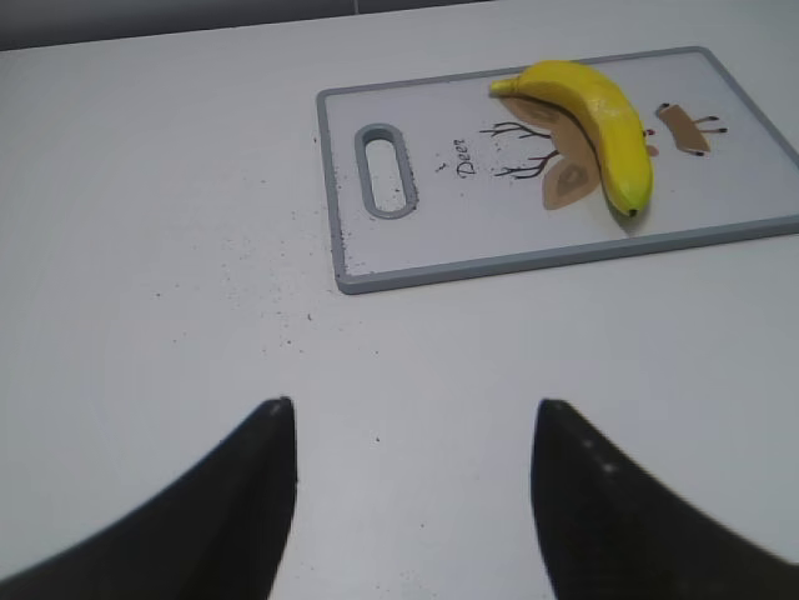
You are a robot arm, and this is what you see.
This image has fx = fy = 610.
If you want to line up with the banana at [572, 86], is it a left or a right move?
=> right
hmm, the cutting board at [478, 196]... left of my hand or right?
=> right
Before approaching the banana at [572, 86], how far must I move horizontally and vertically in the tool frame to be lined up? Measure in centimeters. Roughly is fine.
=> 13 centimeters right, then 5 centimeters up
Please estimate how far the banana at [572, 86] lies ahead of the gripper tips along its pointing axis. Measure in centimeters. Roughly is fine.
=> 41 centimeters
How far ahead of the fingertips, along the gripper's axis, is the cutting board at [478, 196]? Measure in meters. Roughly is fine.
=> 0.36 meters
